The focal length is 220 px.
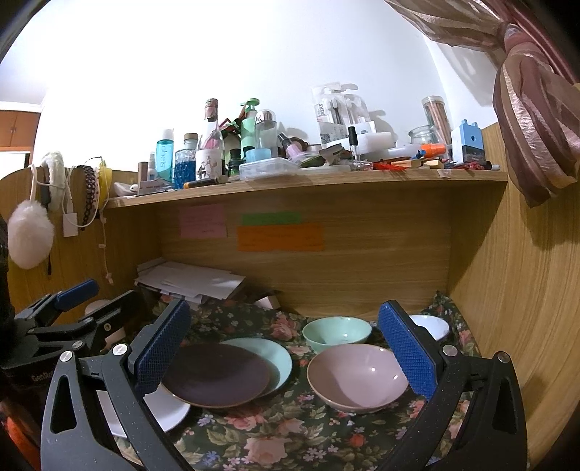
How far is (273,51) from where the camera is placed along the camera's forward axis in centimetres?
45.7

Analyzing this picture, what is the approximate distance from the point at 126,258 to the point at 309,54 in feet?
2.323

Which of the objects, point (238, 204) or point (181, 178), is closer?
point (181, 178)

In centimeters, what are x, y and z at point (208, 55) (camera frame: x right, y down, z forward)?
(-23.9, -58.4, 49.4)

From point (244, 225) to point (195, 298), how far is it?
212 mm

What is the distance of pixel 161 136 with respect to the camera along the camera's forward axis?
42.5 centimetres

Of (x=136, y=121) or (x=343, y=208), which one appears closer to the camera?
(x=343, y=208)

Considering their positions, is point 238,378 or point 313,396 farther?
point 238,378

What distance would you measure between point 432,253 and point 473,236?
0.128 m

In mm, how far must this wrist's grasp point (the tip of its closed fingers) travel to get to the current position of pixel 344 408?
209

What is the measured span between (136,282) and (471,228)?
0.760 metres

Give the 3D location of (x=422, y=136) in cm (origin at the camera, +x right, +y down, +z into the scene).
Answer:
(24.9, -18.8, 31.7)

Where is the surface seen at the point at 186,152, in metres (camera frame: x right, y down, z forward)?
(-0.178, -0.160, 0.357)

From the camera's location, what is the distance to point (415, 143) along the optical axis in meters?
0.332

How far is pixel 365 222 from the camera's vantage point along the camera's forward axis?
473mm

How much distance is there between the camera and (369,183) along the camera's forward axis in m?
0.273

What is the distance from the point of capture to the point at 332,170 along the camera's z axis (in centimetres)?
27.1

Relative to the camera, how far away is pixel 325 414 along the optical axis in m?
0.248

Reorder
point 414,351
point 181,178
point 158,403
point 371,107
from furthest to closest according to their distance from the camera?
point 371,107
point 181,178
point 158,403
point 414,351

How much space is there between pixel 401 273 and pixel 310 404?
351 mm

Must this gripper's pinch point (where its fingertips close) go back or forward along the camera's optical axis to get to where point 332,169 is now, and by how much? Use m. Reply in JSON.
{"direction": "forward", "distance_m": 0.144}

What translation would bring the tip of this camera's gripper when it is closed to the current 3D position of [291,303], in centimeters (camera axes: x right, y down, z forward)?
(1.7, 12.1, 41.3)

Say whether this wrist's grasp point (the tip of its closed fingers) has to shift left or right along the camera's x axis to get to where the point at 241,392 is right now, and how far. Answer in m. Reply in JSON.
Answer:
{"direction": "left", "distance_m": 0.069}

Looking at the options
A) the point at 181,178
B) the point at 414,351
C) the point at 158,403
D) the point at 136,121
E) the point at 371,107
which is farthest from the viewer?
the point at 136,121

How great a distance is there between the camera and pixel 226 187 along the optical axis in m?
0.301

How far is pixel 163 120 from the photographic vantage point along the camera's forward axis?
560 mm

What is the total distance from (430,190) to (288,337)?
1.519 ft
